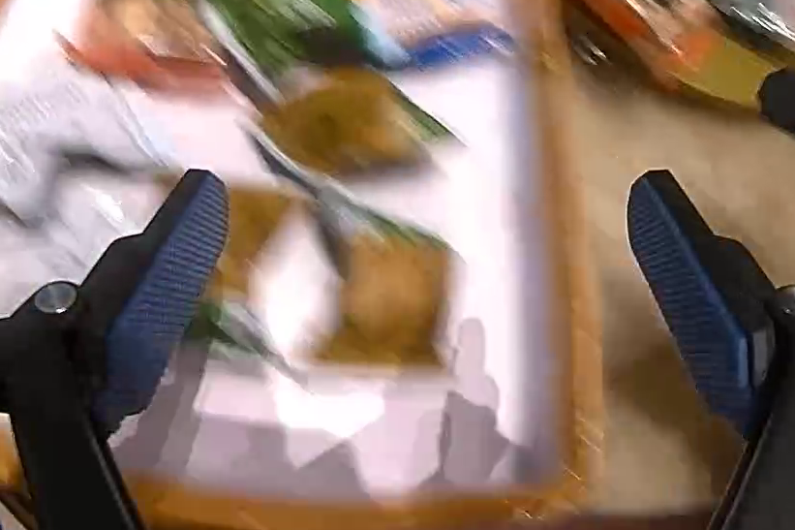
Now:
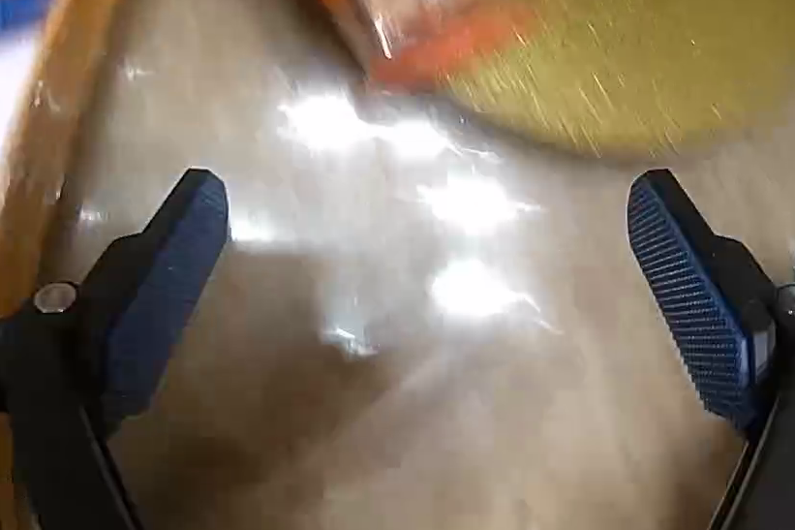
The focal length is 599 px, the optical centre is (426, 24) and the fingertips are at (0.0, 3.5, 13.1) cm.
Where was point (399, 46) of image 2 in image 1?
[675, 53]
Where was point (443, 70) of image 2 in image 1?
[695, 65]
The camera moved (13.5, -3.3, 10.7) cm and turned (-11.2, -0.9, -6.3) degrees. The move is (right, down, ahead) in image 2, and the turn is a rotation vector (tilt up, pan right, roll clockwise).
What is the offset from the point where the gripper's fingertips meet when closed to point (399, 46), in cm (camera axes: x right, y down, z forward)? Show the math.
Same point in image 1: (675, 53)
Lens distortion: too large to triangulate
Estimated depth ≈ 16.7 cm
Right of the camera = (x - centre x) × depth / focal length = (399 - 426) × 16.7 / 599 = -0.8 cm
Down from the camera = (y - centre y) × depth / focal length = (46 - 24) × 16.7 / 599 = 0.6 cm
From the fingertips = (right, down, depth) - fingertips = (-0.8, 0.6, 16.7) - (0.0, 3.5, 13.1) = (-0.8, -2.9, 3.6) cm
If I closed now, would that point be between the fingertips? no
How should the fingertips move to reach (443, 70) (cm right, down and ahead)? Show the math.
Same point in image 1: (695, 65)
Lens distortion: too large to triangulate
Estimated depth ≈ 17.7 cm
Right of the camera = (x - centre x) × depth / focal length = (443 - 426) × 17.7 / 599 = 0.5 cm
Down from the camera = (y - centre y) × depth / focal length = (70 - 24) × 17.7 / 599 = 1.4 cm
From the fingertips = (right, down, depth) - fingertips = (0.5, 1.4, 17.7) - (0.0, 3.5, 13.1) = (0.5, -2.1, 4.6) cm
If I closed now, would that point be between the fingertips? no
